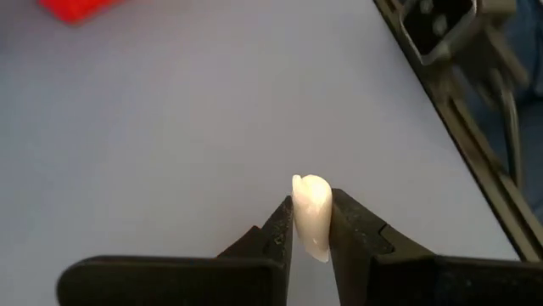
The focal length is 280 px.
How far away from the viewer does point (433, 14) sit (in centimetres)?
16.2

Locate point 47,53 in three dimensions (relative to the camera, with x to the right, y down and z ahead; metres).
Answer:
(-0.136, -0.061, 0.163)

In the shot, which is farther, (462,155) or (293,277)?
(462,155)

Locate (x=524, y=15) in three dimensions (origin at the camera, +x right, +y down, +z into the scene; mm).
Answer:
(380, -212, 413)

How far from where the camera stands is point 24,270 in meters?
0.115

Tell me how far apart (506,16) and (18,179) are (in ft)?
0.850

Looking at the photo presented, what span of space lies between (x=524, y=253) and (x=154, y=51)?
23.6cm

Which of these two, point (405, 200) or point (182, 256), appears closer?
point (182, 256)

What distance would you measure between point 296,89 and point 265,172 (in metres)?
0.059

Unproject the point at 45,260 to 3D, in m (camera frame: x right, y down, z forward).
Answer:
(-0.099, 0.045, 0.117)

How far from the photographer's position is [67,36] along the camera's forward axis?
17.0cm

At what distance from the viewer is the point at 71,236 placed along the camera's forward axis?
122mm

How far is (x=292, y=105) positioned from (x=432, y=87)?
0.094m

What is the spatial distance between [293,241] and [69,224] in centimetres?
10.3

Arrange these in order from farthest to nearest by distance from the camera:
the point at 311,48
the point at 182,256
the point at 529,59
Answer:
the point at 529,59 → the point at 311,48 → the point at 182,256

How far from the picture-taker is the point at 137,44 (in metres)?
0.173

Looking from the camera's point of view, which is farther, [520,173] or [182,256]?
[520,173]

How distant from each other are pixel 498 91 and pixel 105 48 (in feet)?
0.748

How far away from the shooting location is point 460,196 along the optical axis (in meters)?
0.151

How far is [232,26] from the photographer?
18.8 centimetres

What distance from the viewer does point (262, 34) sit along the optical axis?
0.617 feet

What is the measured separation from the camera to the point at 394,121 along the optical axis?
168 mm

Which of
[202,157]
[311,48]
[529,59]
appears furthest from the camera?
[529,59]
